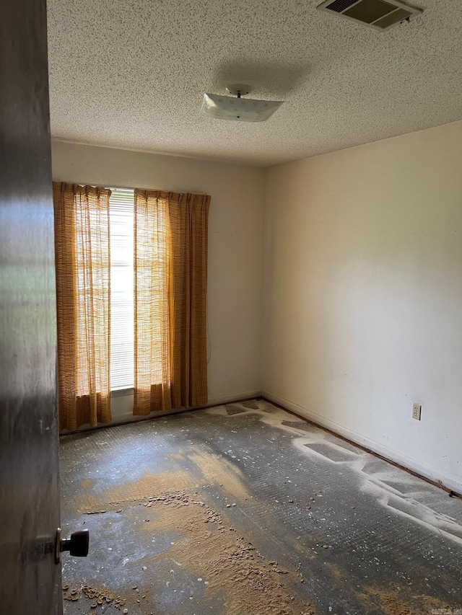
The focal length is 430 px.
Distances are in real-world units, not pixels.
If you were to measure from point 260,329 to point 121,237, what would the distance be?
1.72 m

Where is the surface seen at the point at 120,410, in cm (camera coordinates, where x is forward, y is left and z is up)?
(378, 96, -90)

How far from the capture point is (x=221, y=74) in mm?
2010

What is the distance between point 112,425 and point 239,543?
183 cm

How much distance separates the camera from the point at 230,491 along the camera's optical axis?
2713 mm

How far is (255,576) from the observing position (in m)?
2.01

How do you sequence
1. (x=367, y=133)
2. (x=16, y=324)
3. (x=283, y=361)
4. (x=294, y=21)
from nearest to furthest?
(x=16, y=324), (x=294, y=21), (x=367, y=133), (x=283, y=361)

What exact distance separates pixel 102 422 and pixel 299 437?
164 cm

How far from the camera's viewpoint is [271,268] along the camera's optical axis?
4355 millimetres

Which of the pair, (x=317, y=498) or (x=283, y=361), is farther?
(x=283, y=361)

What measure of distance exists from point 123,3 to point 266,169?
9.86 ft

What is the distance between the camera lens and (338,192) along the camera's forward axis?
3.53m

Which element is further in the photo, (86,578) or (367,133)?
(367,133)

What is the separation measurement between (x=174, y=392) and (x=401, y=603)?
8.23 feet

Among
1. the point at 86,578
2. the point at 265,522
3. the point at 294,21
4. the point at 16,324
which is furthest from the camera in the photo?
the point at 265,522

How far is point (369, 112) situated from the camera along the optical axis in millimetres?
2518

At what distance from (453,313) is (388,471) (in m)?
1.17

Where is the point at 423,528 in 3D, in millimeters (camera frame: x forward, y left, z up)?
(2389, -1059, -1216)

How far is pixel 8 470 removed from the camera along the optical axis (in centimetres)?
47

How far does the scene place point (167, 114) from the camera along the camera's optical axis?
2611mm

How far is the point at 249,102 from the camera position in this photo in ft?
7.06

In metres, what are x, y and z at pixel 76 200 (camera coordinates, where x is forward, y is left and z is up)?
(3.36, 1.19, 0.83)

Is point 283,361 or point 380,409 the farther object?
point 283,361
